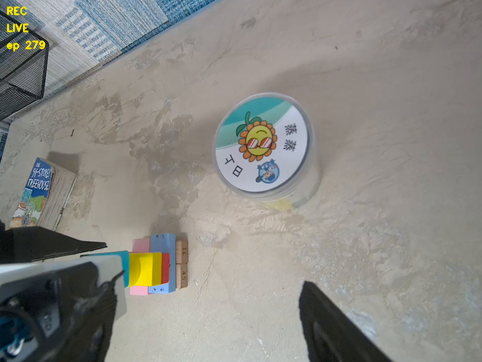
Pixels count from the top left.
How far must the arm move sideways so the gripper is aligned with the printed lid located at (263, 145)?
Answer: Relative to the jaws, the side-to-side position of the printed lid located at (263, 145) is 4.6 cm to the right.
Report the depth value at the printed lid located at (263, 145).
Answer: Seen from the camera, the printed lid located at (263, 145) lies at a depth of 18.2 cm.
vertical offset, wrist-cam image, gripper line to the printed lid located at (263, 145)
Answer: Seen from the wrist camera, the printed lid located at (263, 145) sits off the gripper axis vertically, at 2.0 cm up.
